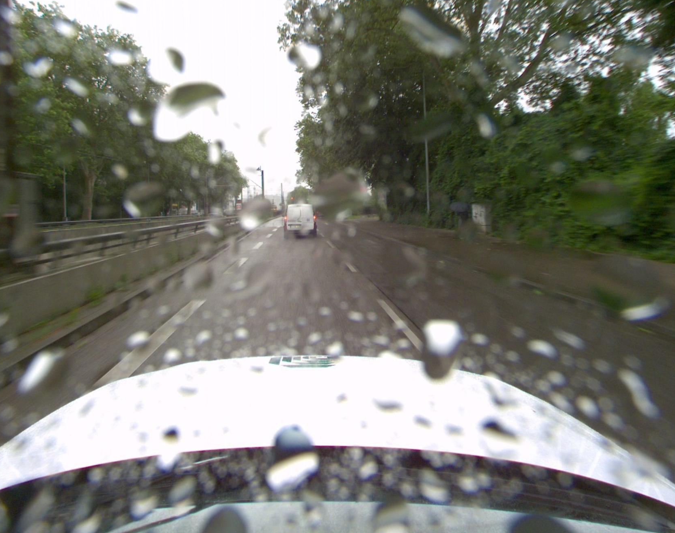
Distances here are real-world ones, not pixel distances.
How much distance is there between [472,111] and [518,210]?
22.5ft

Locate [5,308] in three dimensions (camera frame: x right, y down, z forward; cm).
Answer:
(-352, 45, 392)

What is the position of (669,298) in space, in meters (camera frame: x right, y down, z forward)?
(4.88, 0.41, 6.58)

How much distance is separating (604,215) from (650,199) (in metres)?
1.15

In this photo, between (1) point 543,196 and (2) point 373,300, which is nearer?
(2) point 373,300

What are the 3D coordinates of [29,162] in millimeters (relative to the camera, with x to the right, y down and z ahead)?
(-25550, -8284, 29255)

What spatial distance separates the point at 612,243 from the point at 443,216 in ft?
41.7

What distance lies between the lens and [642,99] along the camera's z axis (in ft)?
93.0

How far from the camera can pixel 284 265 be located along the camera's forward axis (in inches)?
420

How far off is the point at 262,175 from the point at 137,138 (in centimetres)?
2036

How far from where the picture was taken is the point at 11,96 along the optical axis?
152 inches

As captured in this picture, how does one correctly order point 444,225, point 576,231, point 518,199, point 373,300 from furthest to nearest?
point 444,225, point 518,199, point 576,231, point 373,300

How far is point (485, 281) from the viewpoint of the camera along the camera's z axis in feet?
28.5

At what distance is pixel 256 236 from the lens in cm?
2211

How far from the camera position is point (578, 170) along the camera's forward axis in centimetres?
1419

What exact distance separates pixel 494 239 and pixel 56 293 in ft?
49.5

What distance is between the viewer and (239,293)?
23.7 feet

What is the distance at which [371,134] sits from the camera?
27.5 metres

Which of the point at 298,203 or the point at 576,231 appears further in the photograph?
the point at 298,203

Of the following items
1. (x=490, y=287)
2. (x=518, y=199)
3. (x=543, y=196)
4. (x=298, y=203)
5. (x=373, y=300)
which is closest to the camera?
(x=373, y=300)

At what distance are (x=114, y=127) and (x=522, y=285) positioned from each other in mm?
53248

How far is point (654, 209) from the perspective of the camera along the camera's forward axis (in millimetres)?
10511
